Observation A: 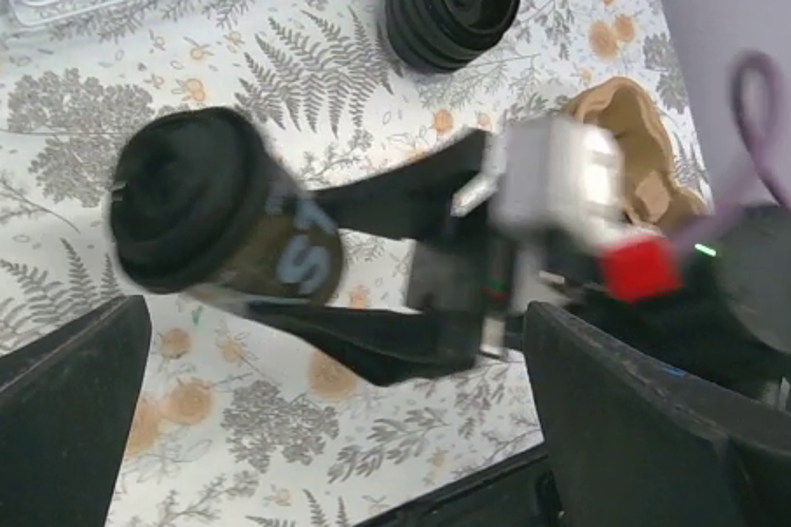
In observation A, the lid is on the left.
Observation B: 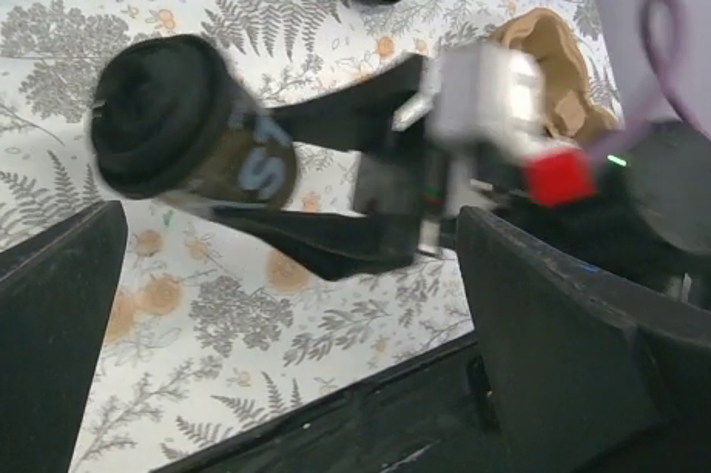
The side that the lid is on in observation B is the left.
